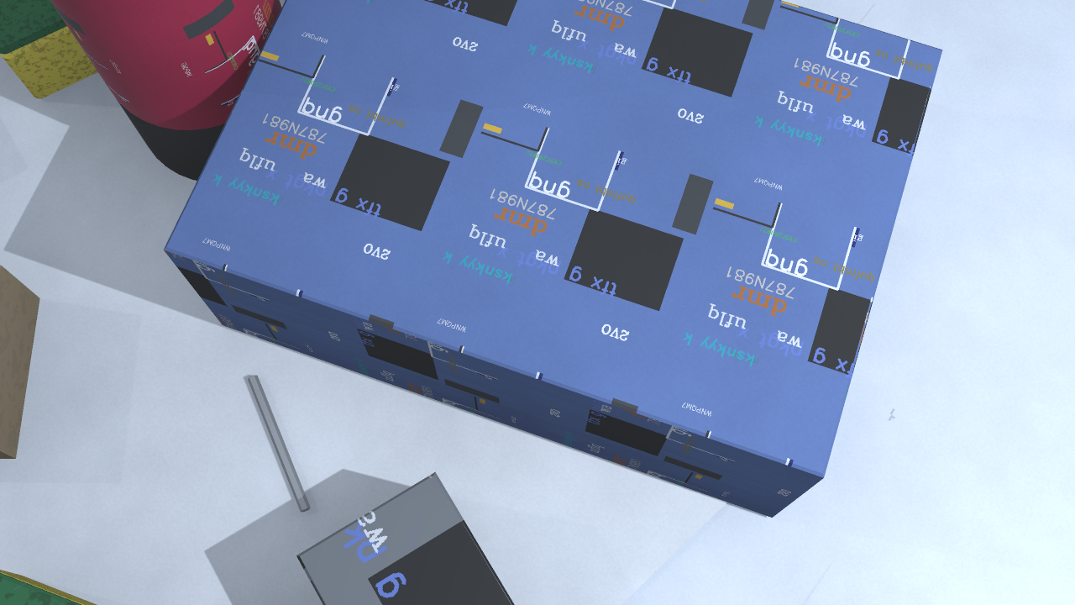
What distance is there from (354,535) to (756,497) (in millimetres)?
119

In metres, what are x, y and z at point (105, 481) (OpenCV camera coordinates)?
(-0.137, 0.057, 0.378)

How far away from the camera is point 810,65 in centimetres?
35.0

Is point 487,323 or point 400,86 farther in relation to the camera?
point 400,86

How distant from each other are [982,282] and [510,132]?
17.6 centimetres

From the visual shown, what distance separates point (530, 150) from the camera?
1.115 feet

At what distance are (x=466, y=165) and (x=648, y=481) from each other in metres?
0.12

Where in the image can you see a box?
(574, 217)

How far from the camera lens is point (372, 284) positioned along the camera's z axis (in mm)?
326

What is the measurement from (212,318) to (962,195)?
0.853ft

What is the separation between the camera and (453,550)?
1.094 feet

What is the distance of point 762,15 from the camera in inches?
13.98

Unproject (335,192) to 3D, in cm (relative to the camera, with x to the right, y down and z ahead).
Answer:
(-5.7, -3.1, 33.5)

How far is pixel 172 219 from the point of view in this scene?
0.41 m

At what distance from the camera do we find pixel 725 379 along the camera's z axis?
319 mm

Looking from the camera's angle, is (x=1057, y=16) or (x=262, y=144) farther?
(x=1057, y=16)

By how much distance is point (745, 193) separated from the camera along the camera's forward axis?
1.104 feet
